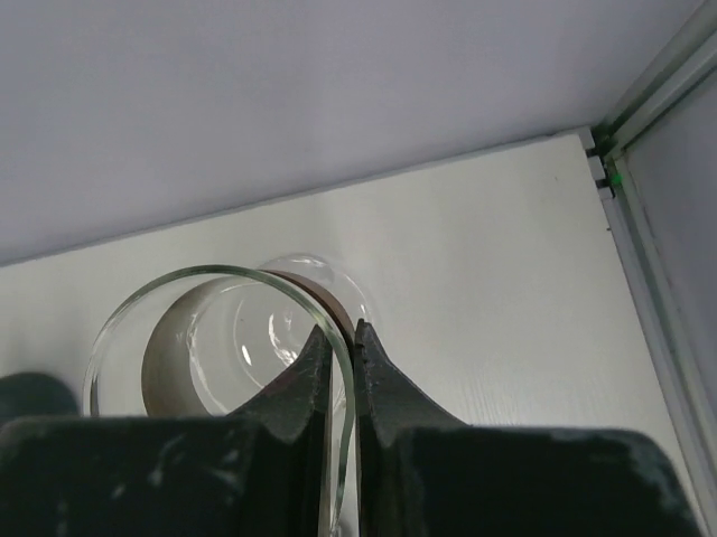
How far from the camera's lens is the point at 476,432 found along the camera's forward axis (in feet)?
0.11

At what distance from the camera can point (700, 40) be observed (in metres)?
0.25

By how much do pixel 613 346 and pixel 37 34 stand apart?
15.31 inches

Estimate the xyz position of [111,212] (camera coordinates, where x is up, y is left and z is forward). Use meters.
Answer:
(0.047, 0.191, 0.336)

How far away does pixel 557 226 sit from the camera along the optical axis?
0.35 metres

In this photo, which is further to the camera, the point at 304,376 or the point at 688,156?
the point at 688,156

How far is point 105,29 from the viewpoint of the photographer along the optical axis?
0.17 m

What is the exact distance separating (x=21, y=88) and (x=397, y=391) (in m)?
0.22

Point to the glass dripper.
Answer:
(224,337)

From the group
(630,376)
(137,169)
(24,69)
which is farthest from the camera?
(630,376)

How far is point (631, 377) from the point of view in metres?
0.33

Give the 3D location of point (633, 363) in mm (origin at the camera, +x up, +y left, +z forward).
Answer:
(-69, -209, 330)

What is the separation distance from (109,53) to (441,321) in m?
0.27

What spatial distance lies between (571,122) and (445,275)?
0.545 feet

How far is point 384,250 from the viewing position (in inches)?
14.24

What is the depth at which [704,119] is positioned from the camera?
278 millimetres

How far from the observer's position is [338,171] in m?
0.36

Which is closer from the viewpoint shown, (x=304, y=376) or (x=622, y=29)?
(x=304, y=376)
